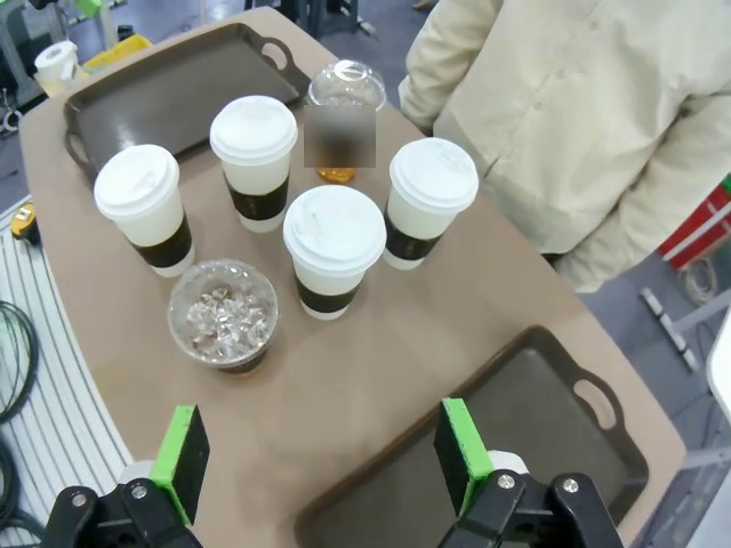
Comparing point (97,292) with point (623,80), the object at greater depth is point (97,292).
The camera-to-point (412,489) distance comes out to 0.42 m.
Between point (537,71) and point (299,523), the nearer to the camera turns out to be point (299,523).
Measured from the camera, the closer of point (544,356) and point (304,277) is point (304,277).
